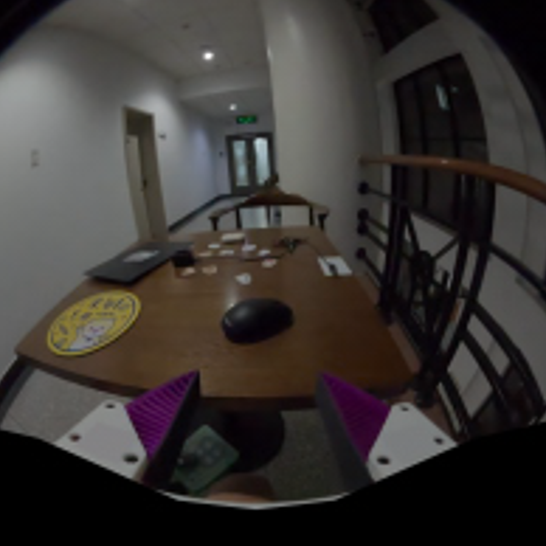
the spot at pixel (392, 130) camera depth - 4837 mm
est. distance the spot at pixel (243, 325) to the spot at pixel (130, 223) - 3036 mm
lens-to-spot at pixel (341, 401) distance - 110 mm
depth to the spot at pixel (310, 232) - 833 mm
